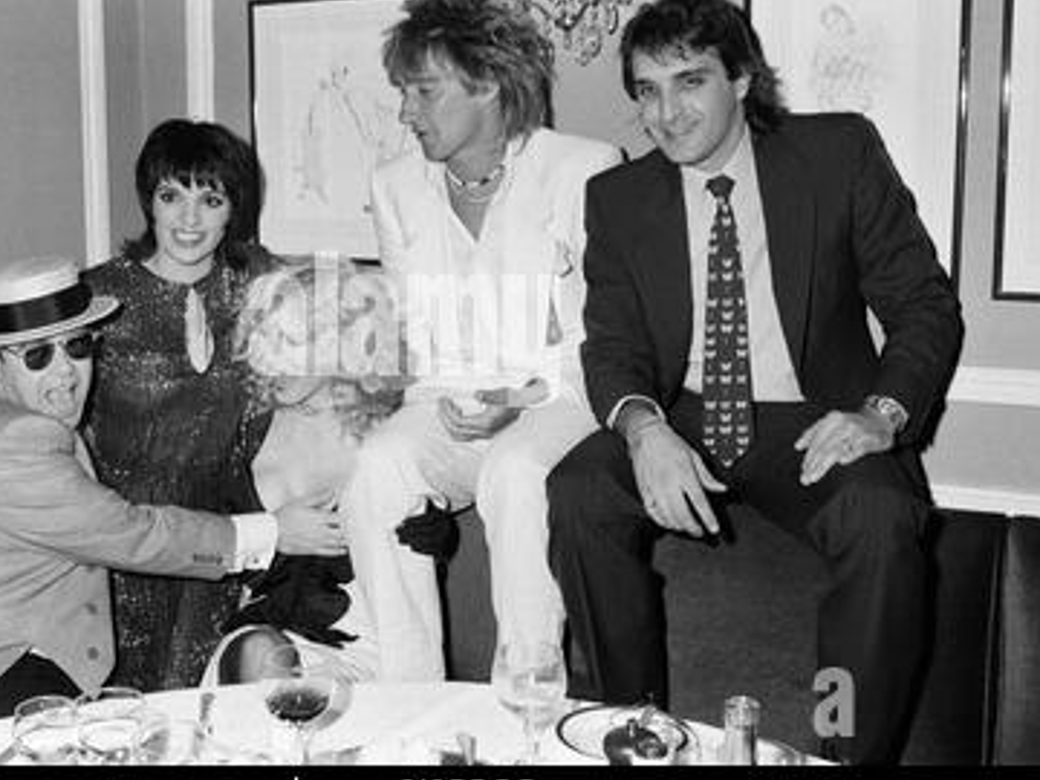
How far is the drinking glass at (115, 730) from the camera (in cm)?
164.9
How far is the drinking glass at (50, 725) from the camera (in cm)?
162.2
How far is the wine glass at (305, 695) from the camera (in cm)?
161.1
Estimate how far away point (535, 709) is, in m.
1.606
